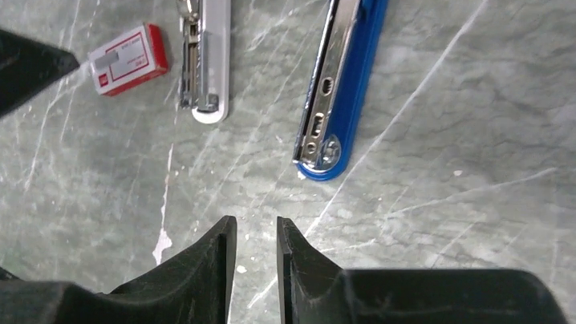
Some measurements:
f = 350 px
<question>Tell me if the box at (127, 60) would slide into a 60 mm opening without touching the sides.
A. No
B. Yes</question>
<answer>B. Yes</answer>
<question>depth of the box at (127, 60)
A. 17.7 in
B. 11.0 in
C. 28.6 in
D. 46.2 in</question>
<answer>B. 11.0 in</answer>
